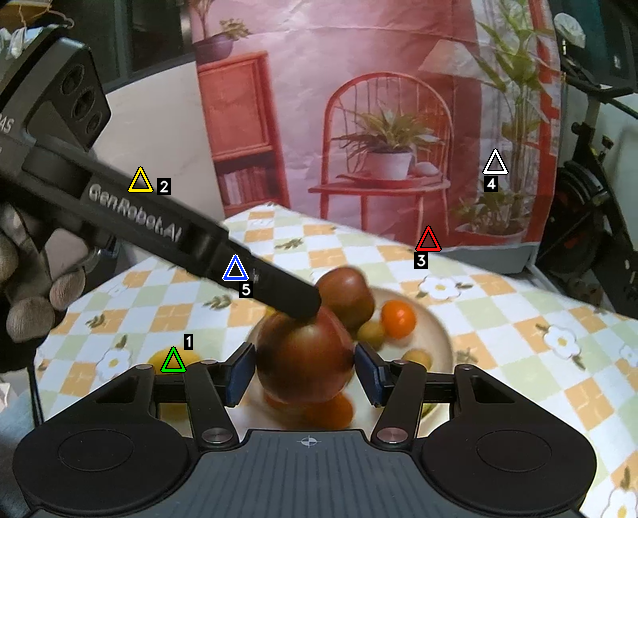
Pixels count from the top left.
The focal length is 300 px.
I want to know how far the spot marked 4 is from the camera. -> 80 cm
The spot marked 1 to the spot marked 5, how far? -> 17 cm
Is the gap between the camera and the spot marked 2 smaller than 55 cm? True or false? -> false
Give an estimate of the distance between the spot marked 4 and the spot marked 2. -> 139 cm
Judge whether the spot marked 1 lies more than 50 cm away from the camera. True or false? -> false
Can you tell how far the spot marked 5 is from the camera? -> 11 cm
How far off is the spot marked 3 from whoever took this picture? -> 96 cm
